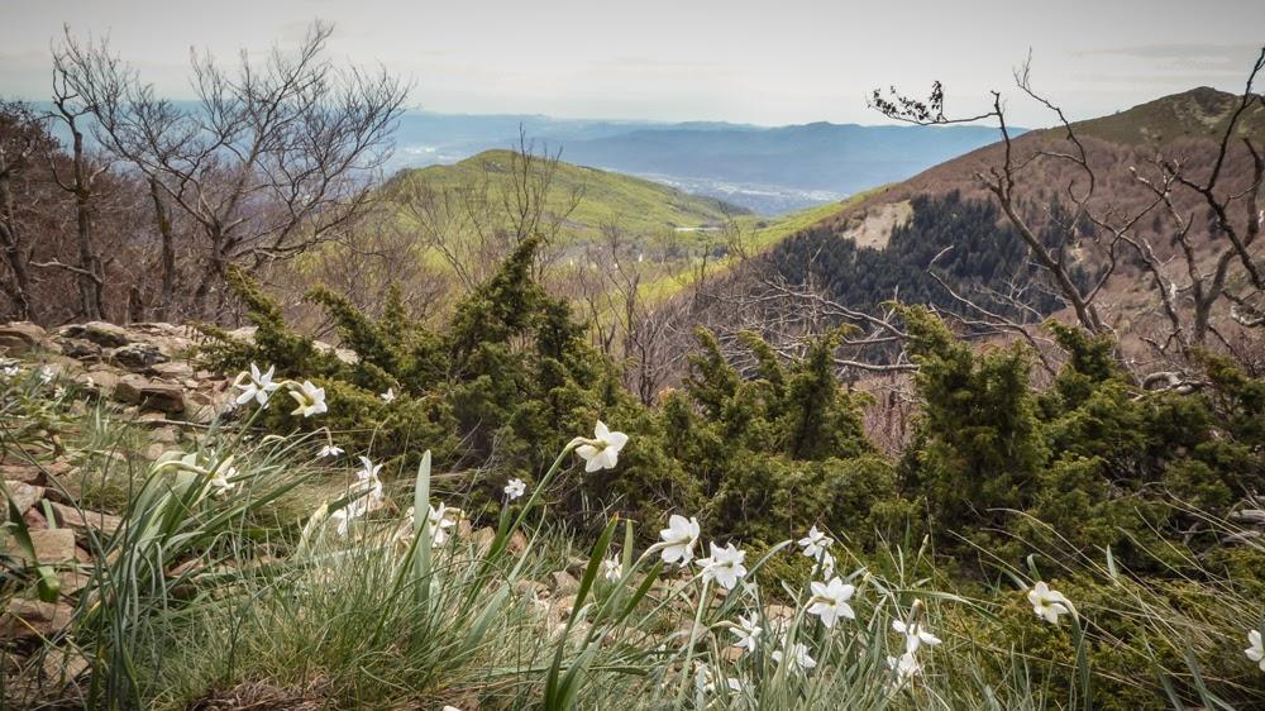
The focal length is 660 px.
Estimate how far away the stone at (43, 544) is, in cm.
189.7
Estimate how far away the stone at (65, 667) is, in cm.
144.7
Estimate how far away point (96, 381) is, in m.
4.807
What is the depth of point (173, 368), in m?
5.914
